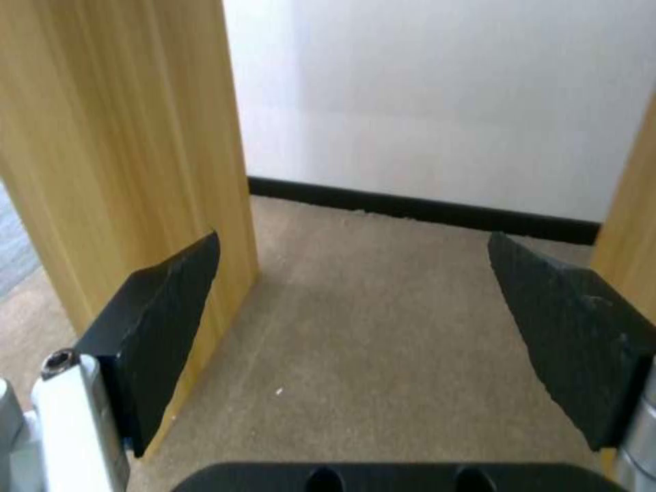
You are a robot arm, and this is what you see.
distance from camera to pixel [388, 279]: 31 in.
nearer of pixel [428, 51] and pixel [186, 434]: Pixel [186, 434].
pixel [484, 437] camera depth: 21 in.
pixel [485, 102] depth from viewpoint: 30 in.
